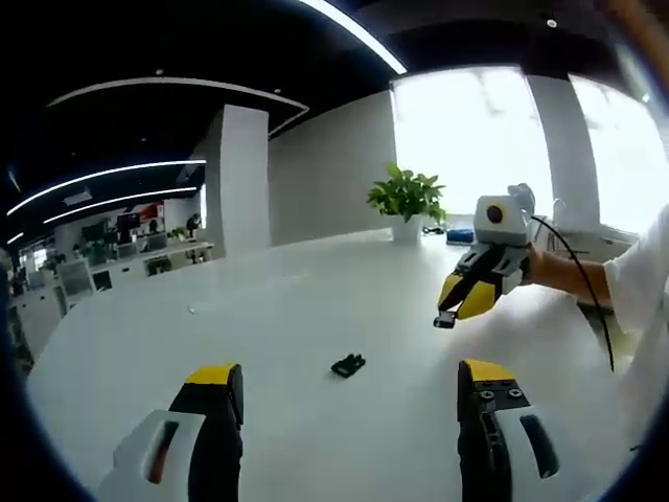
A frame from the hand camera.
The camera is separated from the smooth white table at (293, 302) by 37.7 cm.
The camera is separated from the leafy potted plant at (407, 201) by 92.5 cm.
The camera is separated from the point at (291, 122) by 334.9 cm.
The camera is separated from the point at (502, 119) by 146.2 cm.
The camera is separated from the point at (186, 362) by 19.2 cm.
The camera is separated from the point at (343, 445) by 11.2 cm.
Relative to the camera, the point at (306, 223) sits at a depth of 366.5 cm.
